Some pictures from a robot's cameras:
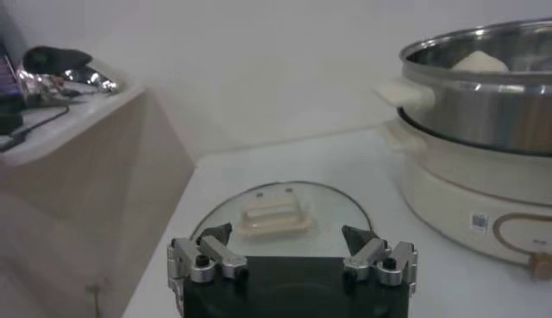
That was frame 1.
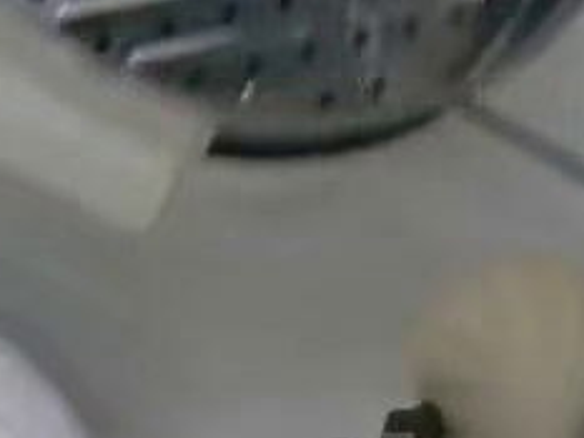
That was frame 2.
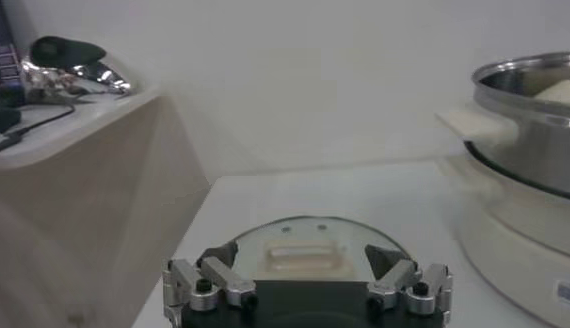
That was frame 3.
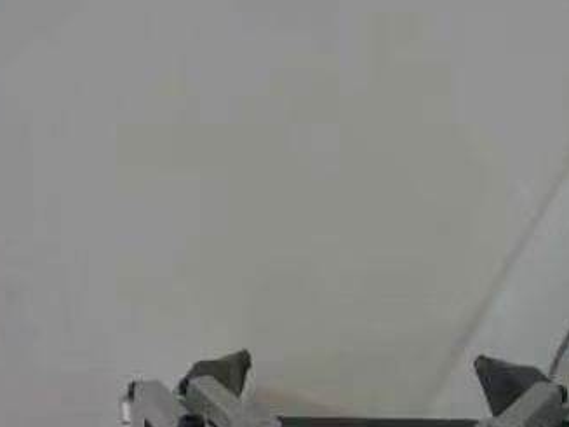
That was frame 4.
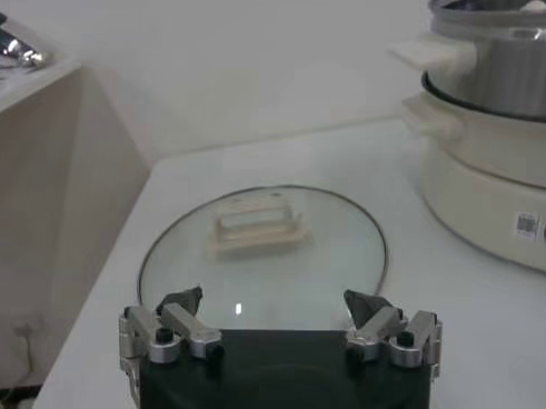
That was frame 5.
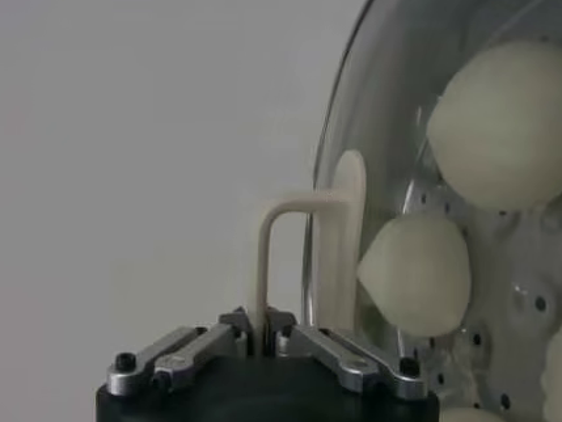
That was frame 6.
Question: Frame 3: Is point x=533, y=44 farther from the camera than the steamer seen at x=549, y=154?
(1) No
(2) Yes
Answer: 2

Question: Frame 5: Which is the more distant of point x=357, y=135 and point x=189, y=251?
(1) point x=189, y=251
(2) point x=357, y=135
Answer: 2

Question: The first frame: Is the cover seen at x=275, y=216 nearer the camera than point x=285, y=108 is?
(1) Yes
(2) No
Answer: 1

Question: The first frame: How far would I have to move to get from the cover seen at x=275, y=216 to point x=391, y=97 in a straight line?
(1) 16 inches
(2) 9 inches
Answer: 2

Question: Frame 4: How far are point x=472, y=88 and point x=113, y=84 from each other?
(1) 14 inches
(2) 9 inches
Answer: 1

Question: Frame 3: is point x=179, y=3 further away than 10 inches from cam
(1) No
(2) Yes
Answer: 2

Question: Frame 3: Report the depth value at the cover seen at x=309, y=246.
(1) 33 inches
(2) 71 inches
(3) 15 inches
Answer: 3

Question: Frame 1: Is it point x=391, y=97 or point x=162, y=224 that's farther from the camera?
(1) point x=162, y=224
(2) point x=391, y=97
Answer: 1

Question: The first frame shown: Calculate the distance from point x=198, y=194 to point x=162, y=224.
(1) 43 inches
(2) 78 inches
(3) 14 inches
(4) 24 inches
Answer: 3

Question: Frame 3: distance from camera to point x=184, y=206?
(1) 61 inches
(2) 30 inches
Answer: 2

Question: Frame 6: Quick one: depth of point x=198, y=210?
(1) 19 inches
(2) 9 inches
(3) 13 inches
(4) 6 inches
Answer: 1

